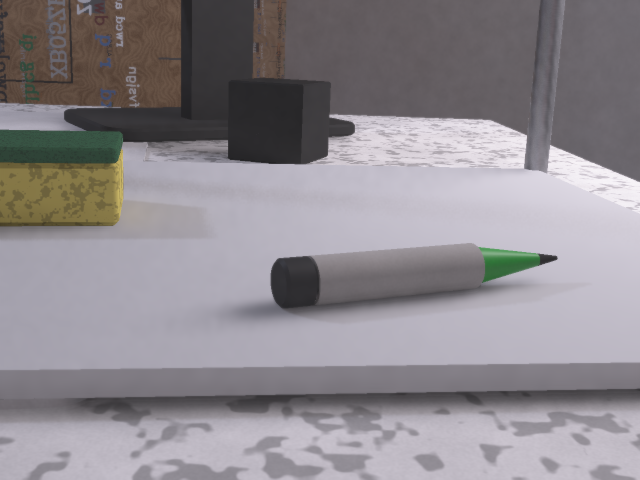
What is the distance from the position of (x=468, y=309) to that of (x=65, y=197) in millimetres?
165

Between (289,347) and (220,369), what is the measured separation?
21 mm

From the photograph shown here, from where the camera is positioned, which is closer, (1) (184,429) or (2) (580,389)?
(1) (184,429)

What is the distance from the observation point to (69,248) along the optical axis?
0.29 m

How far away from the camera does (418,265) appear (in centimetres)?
24.9

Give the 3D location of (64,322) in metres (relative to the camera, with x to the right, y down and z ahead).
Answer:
(-0.067, 0.022, 0.221)

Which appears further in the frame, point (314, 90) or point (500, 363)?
point (314, 90)

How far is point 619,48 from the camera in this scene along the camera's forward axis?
352.7 cm

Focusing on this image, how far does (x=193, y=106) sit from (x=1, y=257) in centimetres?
43.0

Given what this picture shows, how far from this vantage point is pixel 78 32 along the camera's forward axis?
157.8 cm

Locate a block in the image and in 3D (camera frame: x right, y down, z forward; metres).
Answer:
(278,120), at (-0.027, -0.079, 0.554)

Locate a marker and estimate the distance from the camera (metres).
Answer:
(392,273), 0.245 metres

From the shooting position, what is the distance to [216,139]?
2.145 feet

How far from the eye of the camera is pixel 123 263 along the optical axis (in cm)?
27.8

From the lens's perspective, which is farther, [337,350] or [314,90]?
[314,90]

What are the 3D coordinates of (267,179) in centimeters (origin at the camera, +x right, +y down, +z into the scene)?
(-2.8, -3.2, 44.8)

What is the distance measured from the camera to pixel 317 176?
18.24 inches

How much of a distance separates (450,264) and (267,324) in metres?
0.06

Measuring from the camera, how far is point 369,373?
20.1 cm
